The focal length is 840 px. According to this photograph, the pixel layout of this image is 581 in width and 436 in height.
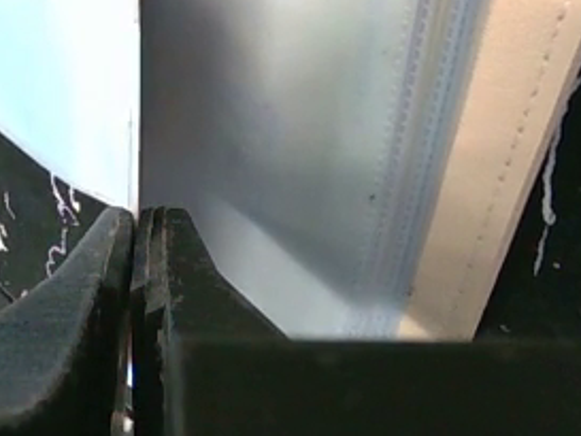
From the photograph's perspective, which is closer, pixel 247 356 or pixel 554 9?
pixel 247 356

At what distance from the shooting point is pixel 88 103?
7.28 inches

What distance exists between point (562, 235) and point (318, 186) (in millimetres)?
42

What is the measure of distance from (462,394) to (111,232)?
0.10 meters

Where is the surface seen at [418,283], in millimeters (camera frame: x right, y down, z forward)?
(21, 11, 150)

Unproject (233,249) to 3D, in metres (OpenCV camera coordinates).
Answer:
(-0.012, 0.006, 0.176)

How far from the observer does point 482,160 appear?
0.427 feet

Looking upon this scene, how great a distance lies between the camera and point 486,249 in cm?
13.7

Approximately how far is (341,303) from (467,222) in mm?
36

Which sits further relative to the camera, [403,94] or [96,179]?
[96,179]

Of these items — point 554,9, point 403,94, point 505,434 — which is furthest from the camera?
point 403,94

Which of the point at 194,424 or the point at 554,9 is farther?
the point at 554,9

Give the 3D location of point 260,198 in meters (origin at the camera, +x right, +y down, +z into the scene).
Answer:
(-0.006, -0.004, 0.164)

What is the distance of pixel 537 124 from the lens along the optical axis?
122 millimetres

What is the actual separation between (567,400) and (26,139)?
0.635 feet

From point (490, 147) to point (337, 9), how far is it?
3.2cm

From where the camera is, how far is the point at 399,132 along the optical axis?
0.14 metres

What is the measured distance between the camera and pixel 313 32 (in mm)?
137

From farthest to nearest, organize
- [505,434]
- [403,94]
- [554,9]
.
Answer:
[403,94], [554,9], [505,434]

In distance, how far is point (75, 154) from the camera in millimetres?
196

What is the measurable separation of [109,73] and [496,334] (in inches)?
3.65

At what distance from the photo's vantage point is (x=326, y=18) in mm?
135

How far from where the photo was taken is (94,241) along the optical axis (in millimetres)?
118
